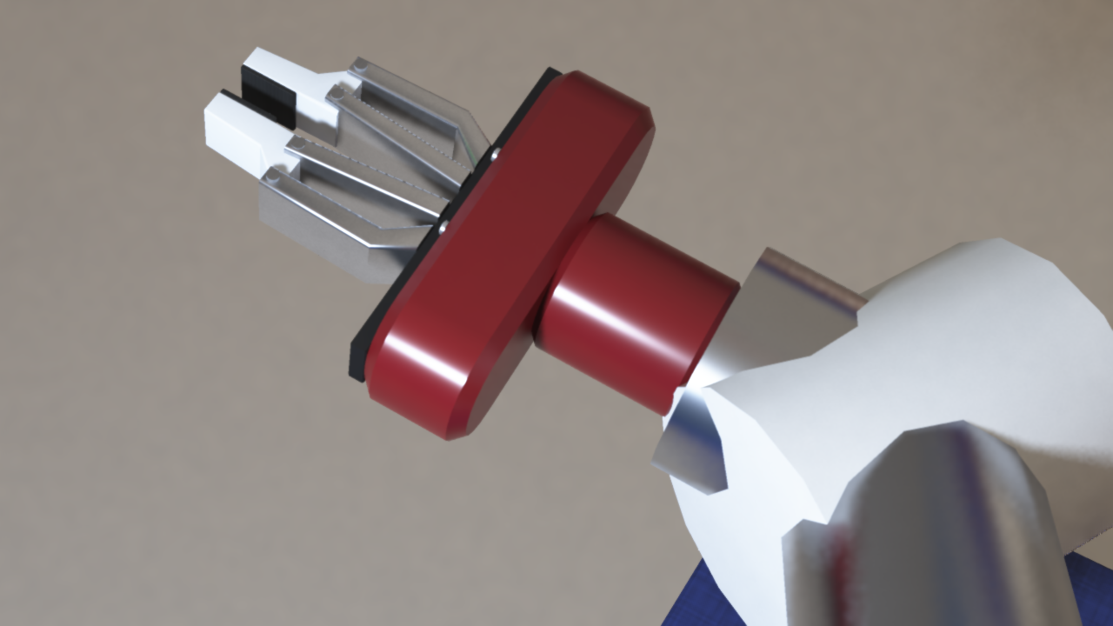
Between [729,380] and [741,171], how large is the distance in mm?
1363

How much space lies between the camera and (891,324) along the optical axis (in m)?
0.548

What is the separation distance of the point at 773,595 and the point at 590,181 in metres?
0.145

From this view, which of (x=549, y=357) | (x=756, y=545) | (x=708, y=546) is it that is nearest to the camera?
(x=756, y=545)

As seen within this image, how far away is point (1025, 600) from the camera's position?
0.466m

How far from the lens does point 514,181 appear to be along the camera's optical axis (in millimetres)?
578

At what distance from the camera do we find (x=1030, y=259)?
56.3 centimetres

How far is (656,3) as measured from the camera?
2036 millimetres

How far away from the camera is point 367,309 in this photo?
5.792ft

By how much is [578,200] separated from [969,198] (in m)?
1.364

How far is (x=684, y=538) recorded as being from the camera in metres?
1.618

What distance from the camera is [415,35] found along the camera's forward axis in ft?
6.551

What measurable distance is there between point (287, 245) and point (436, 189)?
1.235 meters

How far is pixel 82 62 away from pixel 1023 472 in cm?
161.3

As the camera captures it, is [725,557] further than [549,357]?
No

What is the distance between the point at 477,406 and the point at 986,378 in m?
0.156

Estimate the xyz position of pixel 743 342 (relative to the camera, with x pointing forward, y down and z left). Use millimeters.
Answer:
(545, 9, -57)

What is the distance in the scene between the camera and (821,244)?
6.000ft

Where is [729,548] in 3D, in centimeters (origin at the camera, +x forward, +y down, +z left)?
(58.1, 7.6, -5.6)

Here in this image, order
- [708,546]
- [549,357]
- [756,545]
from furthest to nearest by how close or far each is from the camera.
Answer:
[549,357] → [708,546] → [756,545]

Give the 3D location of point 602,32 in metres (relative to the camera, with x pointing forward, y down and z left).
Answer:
(2.006, -0.315, -0.051)

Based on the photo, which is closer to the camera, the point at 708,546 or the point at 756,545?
the point at 756,545
